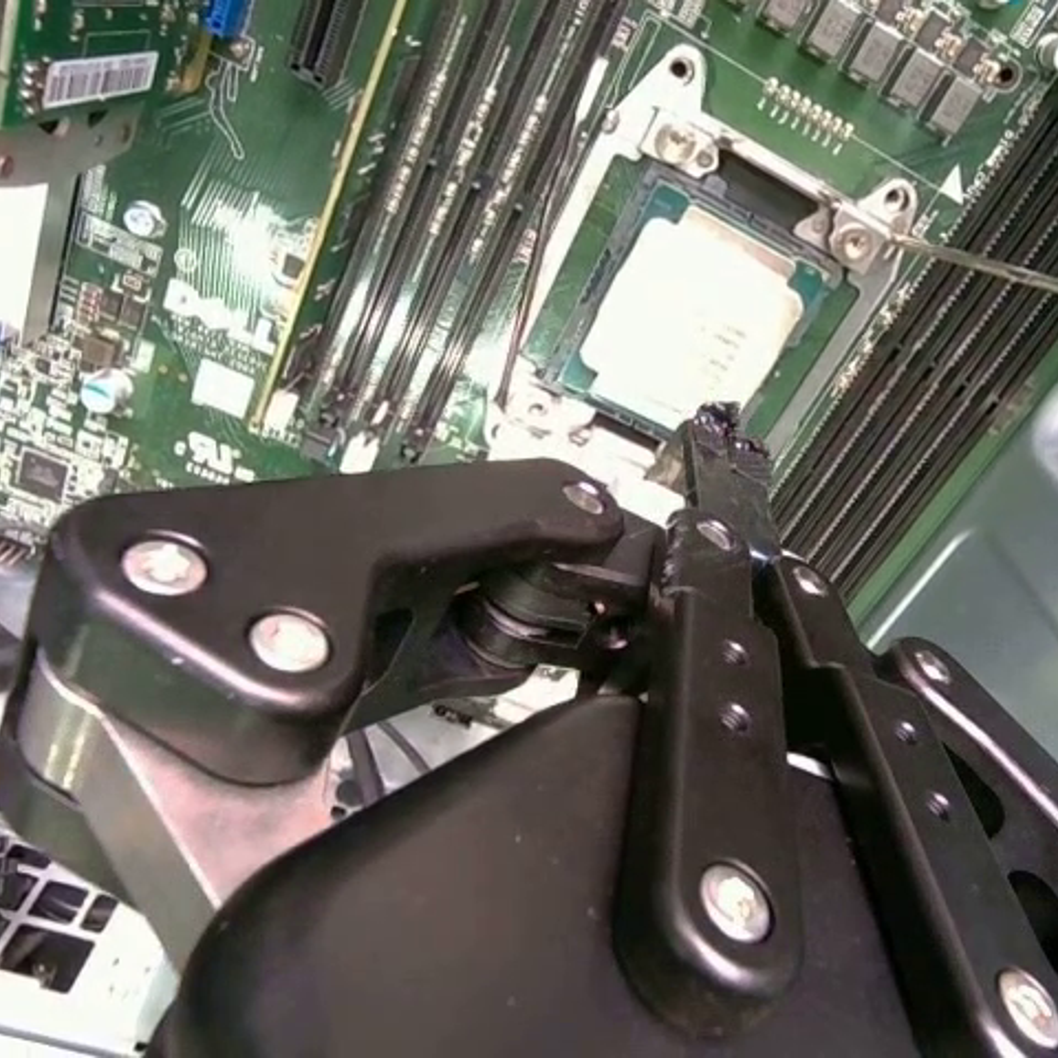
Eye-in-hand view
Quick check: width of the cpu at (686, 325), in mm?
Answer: Just about 43 mm.
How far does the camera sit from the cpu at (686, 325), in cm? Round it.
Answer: About 20 cm from the camera.
